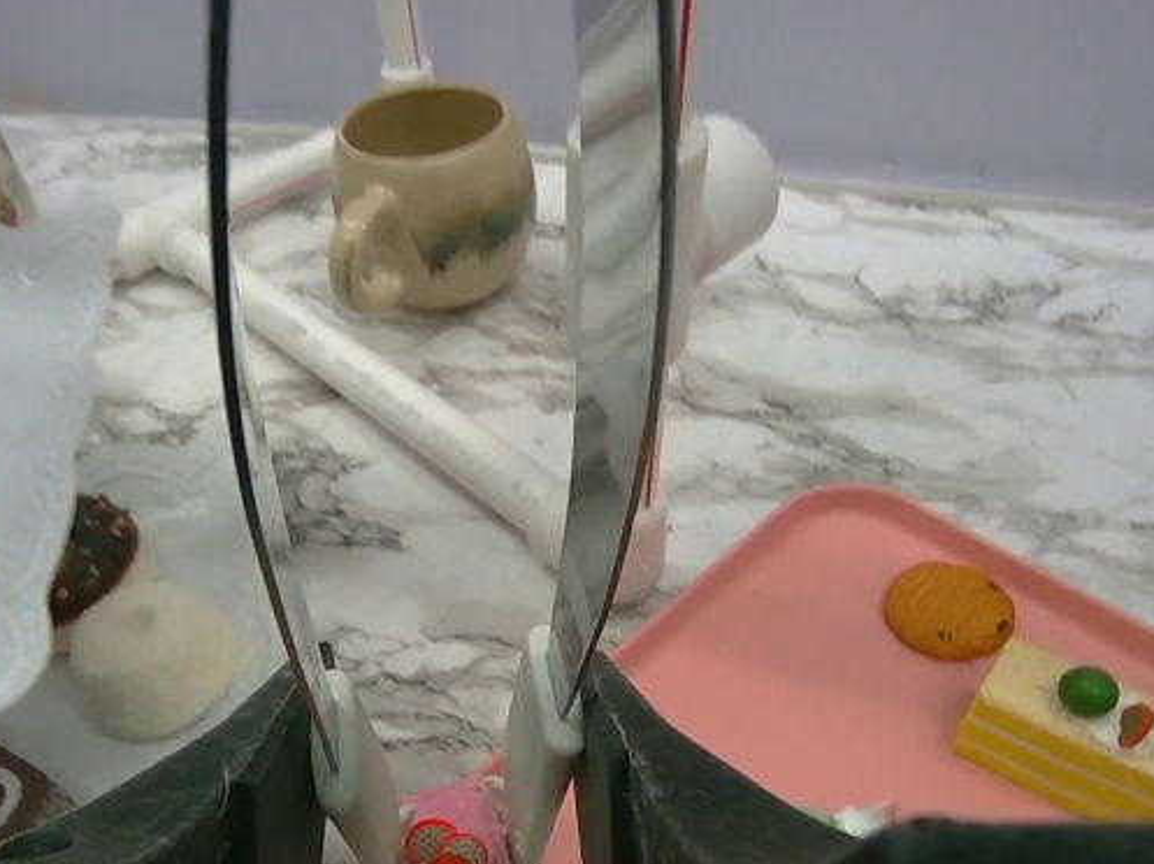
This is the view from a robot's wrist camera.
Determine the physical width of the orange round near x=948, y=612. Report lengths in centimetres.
4.2 cm
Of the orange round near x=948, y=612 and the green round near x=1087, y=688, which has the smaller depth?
the green round
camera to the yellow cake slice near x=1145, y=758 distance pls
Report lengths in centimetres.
24.4 cm
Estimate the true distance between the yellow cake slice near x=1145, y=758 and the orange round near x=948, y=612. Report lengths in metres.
0.081 m
